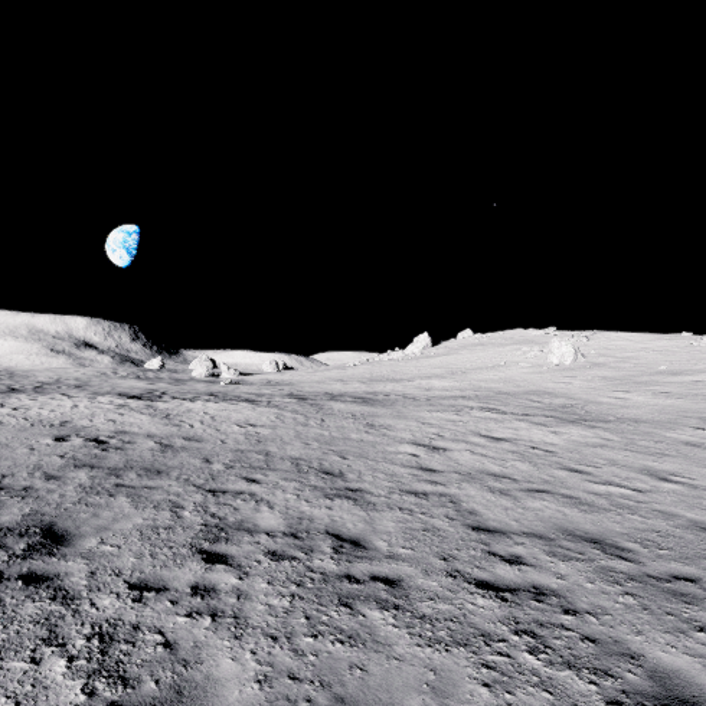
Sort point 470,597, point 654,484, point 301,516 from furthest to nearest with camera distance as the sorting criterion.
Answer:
1. point 654,484
2. point 301,516
3. point 470,597

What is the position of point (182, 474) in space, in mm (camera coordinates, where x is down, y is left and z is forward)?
(2831, 3893, 10327)

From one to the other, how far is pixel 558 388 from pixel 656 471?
70.3 feet

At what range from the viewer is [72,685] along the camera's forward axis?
3.41m

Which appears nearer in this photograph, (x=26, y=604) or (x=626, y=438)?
(x=26, y=604)

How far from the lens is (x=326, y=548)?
21.2 feet

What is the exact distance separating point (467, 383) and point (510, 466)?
26.4 m

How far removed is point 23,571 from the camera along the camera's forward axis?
17.4 feet

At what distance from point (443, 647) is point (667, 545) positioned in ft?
17.1

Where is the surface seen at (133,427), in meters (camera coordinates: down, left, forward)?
(2.79, 7.98, 16.62)

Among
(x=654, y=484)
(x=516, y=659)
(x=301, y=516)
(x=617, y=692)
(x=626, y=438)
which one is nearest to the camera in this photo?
(x=617, y=692)

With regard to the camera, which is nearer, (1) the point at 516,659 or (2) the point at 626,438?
(1) the point at 516,659

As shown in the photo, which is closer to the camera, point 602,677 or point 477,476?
point 602,677

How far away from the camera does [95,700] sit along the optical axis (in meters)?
3.25

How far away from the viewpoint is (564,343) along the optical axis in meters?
44.0

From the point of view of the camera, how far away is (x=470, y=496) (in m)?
9.46

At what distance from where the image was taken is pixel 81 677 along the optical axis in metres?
3.50

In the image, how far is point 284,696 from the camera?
3.39 m

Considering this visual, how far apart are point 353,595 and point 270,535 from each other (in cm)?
221

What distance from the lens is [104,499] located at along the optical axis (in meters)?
8.29

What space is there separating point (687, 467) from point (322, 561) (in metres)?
11.8

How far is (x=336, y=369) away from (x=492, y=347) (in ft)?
65.4

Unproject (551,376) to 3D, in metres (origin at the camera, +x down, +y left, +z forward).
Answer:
(2.20, -16.51, 38.26)
